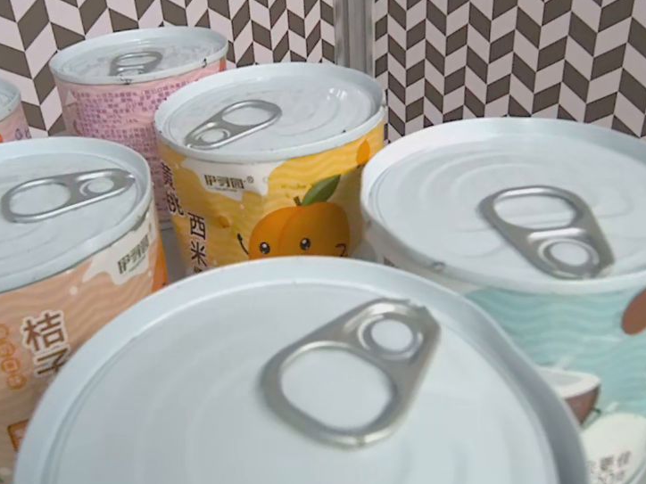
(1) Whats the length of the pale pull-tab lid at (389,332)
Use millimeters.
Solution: I'd say 30 mm.
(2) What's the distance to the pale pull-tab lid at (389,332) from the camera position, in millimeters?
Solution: About 99 mm from the camera.
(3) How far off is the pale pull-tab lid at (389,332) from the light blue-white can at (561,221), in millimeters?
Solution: They're about 53 mm apart.
